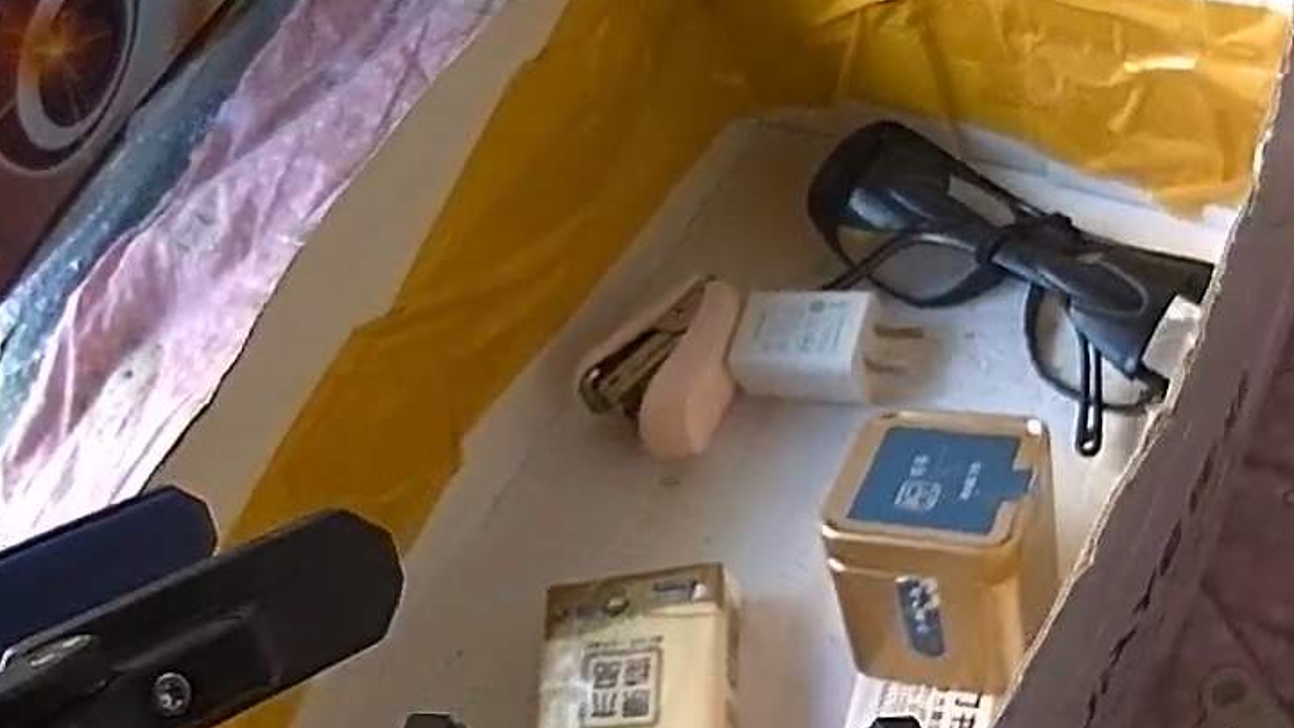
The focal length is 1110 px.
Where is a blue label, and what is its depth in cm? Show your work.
Location: (929, 479)
Endpoints: (865, 473), (1029, 490)
Size in the image = √((1029 − 865)² + (490 − 473)²) = 165 px
True size ≈ 3.9 cm
Distance from the camera = focal length × true size ÷ size in the image = 1110 × 3.9 ÷ 165 = 26.2 cm
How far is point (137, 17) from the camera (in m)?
0.65
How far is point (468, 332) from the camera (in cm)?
34.9
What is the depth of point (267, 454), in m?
0.31
